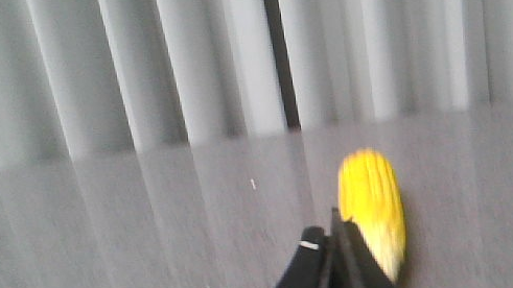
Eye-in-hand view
* **the corn approach-axis distance ahead of gripper:** 0.237 m
* **the corn sideways correction:** right 0.030 m
